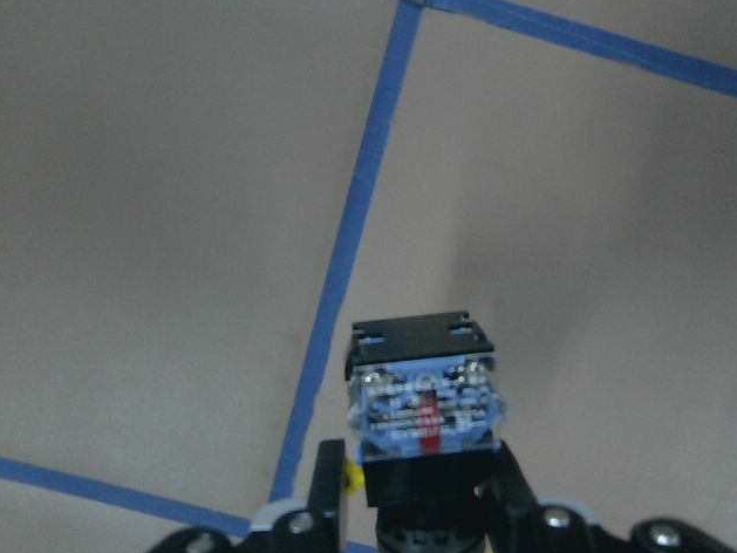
point x=527, y=176 z distance from camera (millimeters) = 220
camera-to-point x=232, y=479 distance (millimeters) = 242
depth to point x=231, y=129 (millimeters) = 218
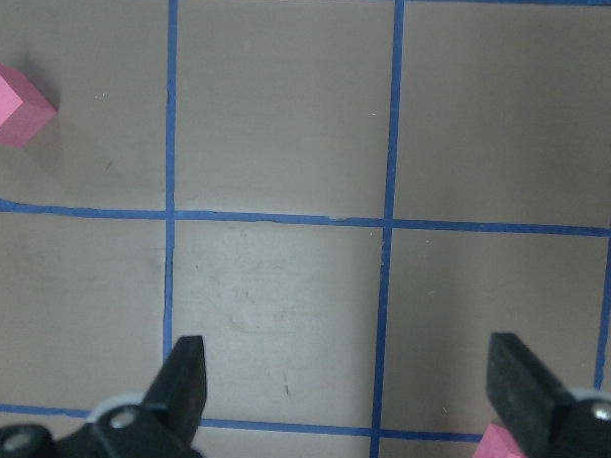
point x=190, y=35 z distance from camera (millimeters) = 504
camera-to-point x=288, y=415 distance (millimeters) = 535
depth to point x=491, y=432 (millimeters) = 513
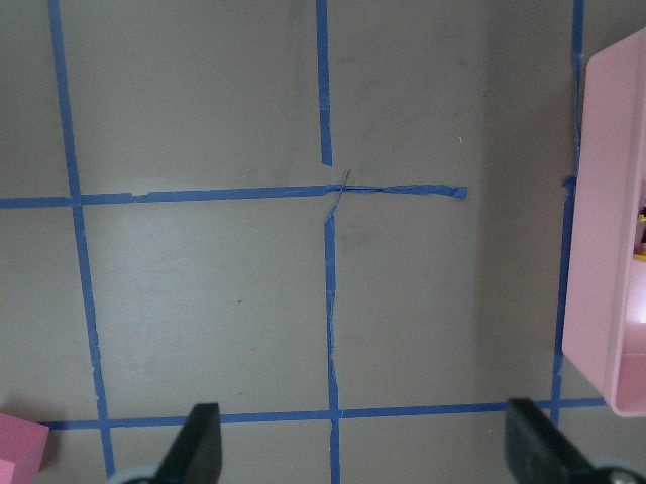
point x=422, y=296 z distance from camera (millimeters) = 475
camera-to-point x=39, y=54 distance (millimeters) = 427
depth to point x=377, y=82 (millimeters) = 436
